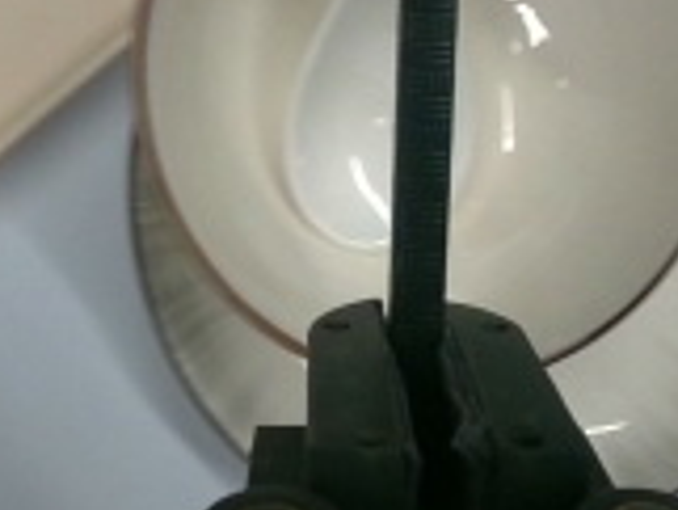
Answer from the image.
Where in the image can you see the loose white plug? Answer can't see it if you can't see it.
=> can't see it
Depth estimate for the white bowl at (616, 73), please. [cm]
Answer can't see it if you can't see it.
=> 20.5 cm.
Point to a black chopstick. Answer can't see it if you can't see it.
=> (423, 73)
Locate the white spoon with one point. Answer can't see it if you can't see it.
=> (347, 136)
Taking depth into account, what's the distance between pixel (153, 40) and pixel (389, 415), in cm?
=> 10.5 cm.
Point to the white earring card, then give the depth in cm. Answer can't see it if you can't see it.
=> can't see it
